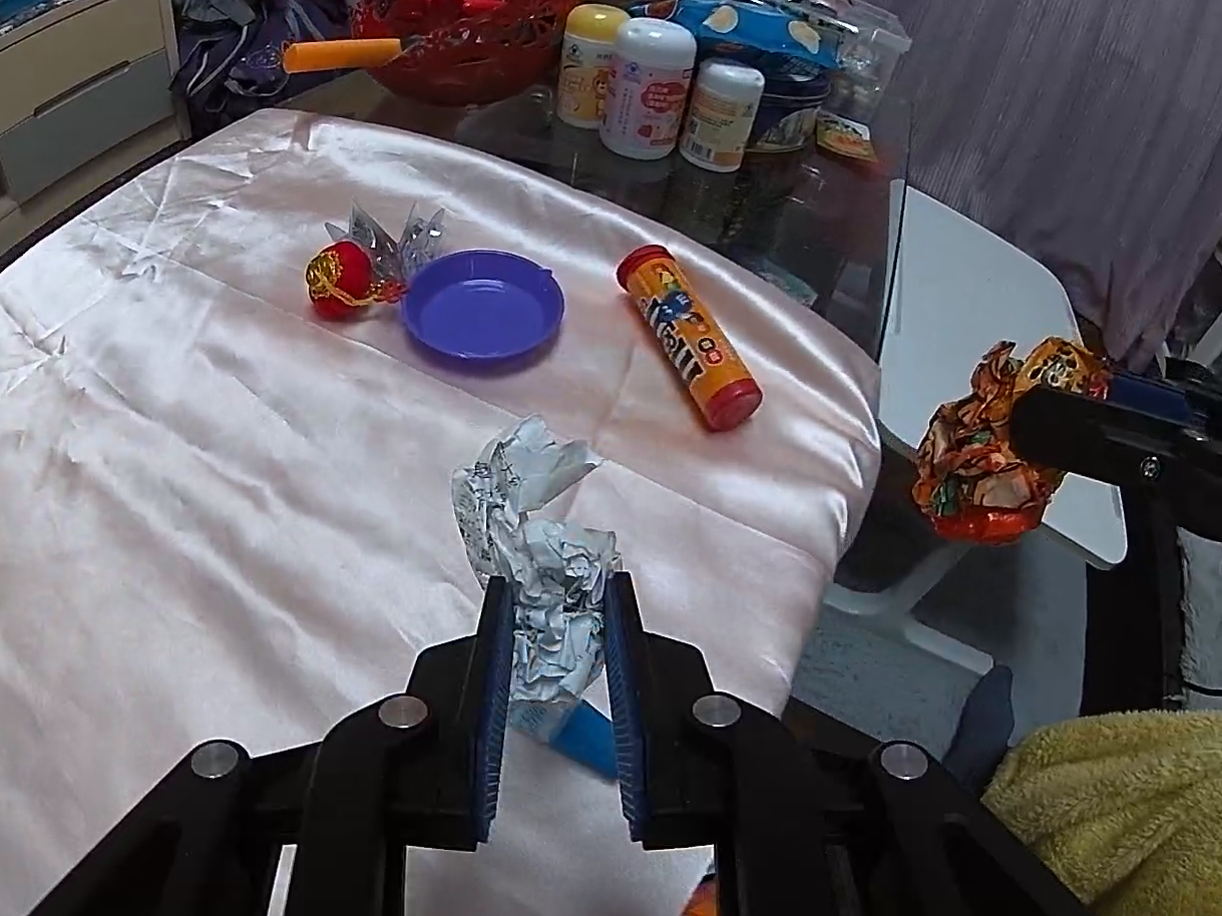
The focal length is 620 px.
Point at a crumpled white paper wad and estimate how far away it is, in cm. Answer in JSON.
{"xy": [551, 606], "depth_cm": 11.7}
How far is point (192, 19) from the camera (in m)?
1.01
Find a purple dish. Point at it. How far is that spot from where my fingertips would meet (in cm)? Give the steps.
Where the fingertips would meet: at (561, 600), depth ≈ 13.1 cm
Purple dish: at (483, 306), depth ≈ 30.2 cm
Forward = object depth − fingertip depth = 30.2 − 13.1 = 17.1 cm
Right of the fingertips ≈ -3.9 cm
Down from the fingertips ≈ -10.1 cm
Straight-line distance = √(forward² + right² + down²) = √(17.1² + (-3.9)² + (-10.1)²) = 20.2 cm
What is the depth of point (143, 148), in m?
1.10
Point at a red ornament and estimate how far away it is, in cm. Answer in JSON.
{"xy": [338, 281], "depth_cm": 27.3}
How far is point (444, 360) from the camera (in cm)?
27.7
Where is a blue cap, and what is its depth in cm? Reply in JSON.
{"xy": [586, 737], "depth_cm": 17.2}
